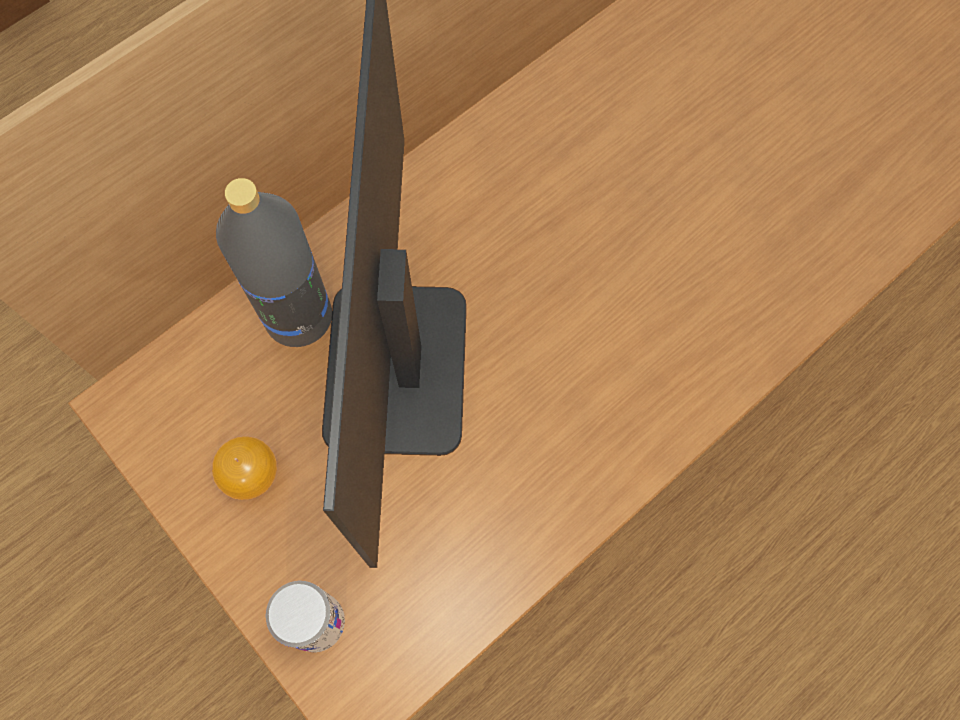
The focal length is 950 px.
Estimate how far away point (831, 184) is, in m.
1.273
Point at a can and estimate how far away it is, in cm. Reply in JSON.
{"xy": [304, 617], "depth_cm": 96.3}
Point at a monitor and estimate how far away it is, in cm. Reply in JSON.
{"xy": [384, 322], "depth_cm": 96.2}
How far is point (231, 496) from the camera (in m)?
1.088
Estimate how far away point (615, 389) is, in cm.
117.4
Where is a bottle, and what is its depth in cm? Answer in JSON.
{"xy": [273, 264], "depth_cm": 97.5}
